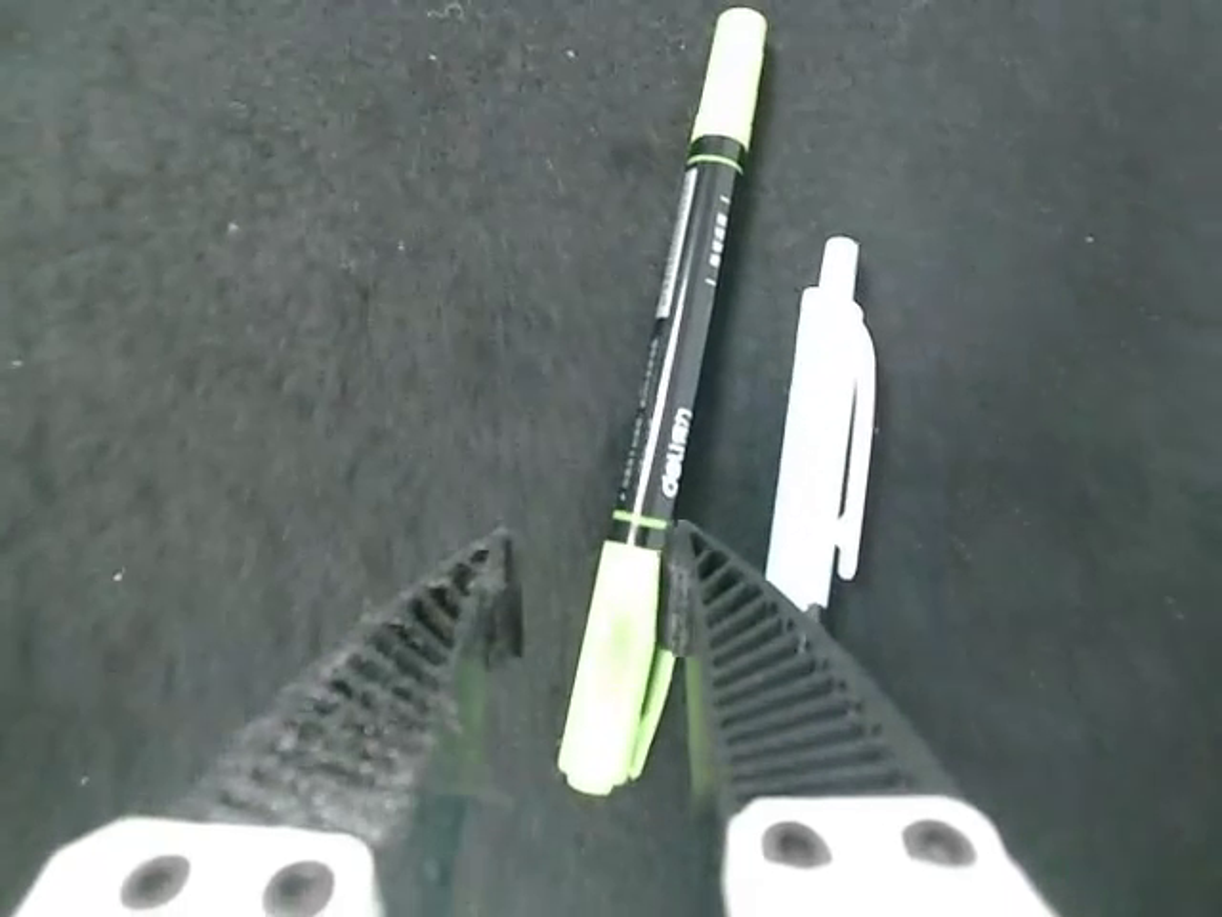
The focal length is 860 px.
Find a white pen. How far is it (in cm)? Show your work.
Pixel: (825, 440)
Endpoints: (785, 418), (874, 430)
Apparent size = sqrt((874 - 785)^2 + (430 - 418)^2) = 90 px
True size: about 1.6 cm
Depth = focal length * true size / apparent size = 860 * 1.6 / 90 = 15.3 cm
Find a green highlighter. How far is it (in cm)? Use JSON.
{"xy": [682, 304], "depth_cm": 15.5}
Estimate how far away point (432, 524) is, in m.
0.16
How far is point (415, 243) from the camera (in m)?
0.17
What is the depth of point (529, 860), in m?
0.15
